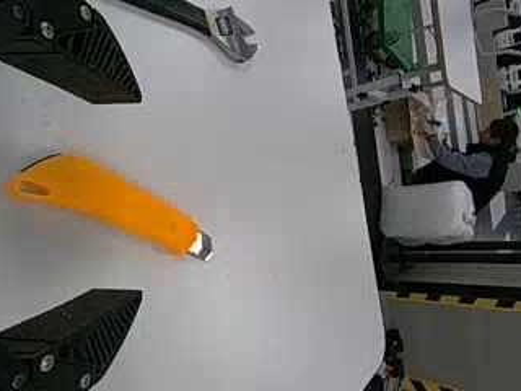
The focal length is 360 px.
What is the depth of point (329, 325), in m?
0.430
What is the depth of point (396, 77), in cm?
135.3
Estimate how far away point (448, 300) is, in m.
2.162
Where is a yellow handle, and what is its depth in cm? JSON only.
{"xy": [67, 183], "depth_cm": 20.1}
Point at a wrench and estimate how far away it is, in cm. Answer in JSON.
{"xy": [217, 23], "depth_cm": 31.6}
